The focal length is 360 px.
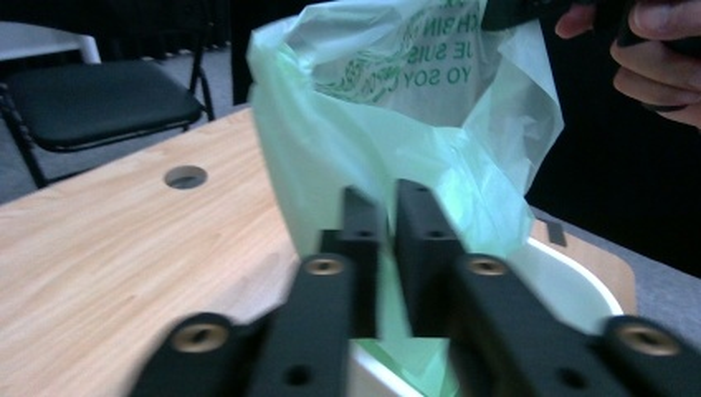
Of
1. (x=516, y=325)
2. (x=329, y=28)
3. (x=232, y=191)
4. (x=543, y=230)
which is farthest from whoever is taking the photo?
(x=543, y=230)

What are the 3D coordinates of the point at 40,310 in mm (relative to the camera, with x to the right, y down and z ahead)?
(-251, 90, 288)

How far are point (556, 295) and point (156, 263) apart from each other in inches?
13.03

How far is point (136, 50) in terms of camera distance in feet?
6.530

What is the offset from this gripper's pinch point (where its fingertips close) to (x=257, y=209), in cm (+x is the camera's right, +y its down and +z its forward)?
(-11.8, 0.4, 30.5)

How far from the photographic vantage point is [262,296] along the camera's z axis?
1.084 feet

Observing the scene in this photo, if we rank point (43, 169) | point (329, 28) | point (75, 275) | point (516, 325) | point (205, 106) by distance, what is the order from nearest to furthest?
point (516, 325) < point (329, 28) < point (75, 275) < point (205, 106) < point (43, 169)

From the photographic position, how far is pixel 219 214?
15.84 inches

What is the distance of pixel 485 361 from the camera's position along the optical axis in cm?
5.8

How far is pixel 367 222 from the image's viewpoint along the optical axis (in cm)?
8.8

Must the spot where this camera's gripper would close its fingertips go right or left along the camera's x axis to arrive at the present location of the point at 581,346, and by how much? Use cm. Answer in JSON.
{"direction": "right", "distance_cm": 2.3}

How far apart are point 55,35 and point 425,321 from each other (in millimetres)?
2006

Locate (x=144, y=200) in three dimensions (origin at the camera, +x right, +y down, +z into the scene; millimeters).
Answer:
(-231, 2, 400)

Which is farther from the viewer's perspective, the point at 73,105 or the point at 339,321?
the point at 73,105

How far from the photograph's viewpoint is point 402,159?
0.125 m

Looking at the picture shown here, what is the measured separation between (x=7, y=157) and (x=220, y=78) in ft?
3.488

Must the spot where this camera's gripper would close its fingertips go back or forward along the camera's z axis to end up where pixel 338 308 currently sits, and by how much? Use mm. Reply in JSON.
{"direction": "back", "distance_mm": 54}

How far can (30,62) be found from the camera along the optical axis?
1.516m

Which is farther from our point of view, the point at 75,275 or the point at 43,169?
the point at 43,169

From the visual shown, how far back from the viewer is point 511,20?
0.579 feet

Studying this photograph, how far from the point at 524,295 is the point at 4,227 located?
18.12 inches

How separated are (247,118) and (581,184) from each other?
1.078 meters

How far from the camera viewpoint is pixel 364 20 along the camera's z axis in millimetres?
143

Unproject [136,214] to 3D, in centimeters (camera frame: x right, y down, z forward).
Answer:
(-22.9, 1.6, 38.3)

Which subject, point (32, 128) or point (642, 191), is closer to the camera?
point (32, 128)

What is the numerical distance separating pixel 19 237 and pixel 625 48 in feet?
1.639

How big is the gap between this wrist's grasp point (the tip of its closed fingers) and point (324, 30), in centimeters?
8.0
